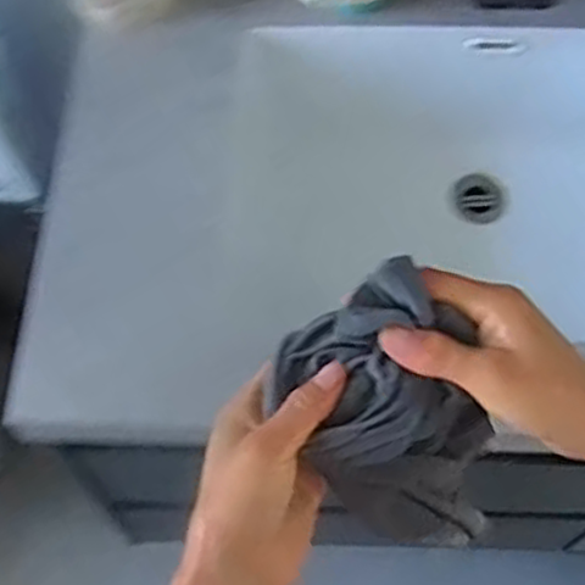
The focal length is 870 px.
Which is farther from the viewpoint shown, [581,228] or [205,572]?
[581,228]

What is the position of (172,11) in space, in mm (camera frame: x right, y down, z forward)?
(-113, -265, 817)

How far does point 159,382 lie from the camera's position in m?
0.701

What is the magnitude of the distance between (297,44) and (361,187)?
0.159m

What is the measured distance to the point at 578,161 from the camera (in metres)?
0.890

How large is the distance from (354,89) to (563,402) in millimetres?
554

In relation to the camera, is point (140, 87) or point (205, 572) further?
point (140, 87)

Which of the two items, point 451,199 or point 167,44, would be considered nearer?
point 167,44

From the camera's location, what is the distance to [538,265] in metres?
0.922

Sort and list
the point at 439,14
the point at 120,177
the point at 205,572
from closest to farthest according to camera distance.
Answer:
the point at 205,572
the point at 120,177
the point at 439,14

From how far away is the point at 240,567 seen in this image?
38.9 centimetres

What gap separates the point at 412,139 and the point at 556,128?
148 mm

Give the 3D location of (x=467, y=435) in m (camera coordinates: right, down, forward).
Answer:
(0.090, 0.073, 0.447)

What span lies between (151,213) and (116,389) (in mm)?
150

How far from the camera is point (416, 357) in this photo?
1.302 ft

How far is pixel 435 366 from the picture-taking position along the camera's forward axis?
0.396 metres

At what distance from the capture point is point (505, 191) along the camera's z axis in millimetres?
912

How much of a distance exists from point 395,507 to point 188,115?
0.448 meters

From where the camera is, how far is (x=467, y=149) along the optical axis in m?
0.901

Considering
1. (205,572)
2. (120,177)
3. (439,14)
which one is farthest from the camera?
(439,14)

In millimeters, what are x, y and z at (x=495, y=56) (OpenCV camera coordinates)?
(204, -237, 861)

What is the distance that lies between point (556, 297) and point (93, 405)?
503 millimetres

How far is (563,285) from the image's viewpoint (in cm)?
92.0
